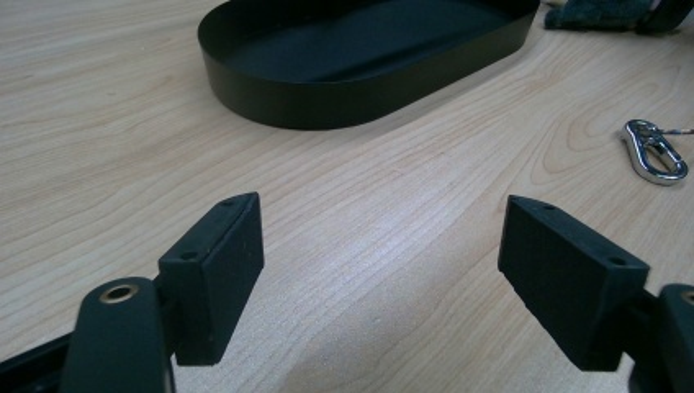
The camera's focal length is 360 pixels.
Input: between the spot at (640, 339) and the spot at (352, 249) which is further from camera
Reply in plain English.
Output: Looking at the spot at (640, 339) and the spot at (352, 249), the one further back is the spot at (352, 249).
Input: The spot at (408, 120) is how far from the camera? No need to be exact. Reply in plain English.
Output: The range from the camera to the spot at (408, 120) is 22 centimetres.
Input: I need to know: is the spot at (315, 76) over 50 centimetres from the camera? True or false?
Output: False.
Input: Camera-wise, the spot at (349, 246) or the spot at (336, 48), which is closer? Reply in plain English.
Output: The spot at (349, 246) and the spot at (336, 48) differ in depth, and the closer of them is the spot at (349, 246).
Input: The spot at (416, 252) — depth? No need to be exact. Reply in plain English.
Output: The spot at (416, 252) appears at a camera distance of 16 centimetres.
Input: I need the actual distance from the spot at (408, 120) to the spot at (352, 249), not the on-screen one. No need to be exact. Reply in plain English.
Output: The 3D distance between the spot at (408, 120) and the spot at (352, 249) comes to 10 centimetres.
